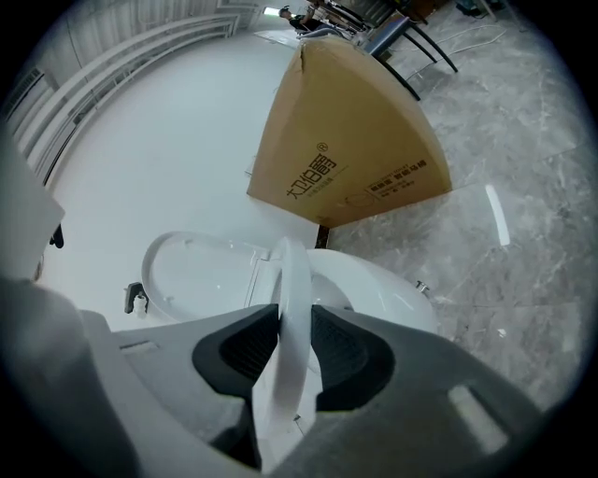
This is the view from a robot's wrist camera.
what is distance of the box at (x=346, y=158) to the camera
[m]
approximately 0.414 m
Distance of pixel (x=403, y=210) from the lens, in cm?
approximately 53.6 cm
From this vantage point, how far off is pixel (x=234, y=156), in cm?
approximately 86.6 cm
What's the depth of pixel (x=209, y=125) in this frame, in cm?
approximately 83.0 cm
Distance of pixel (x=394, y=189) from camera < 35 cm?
nope
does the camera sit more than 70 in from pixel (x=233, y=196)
nope
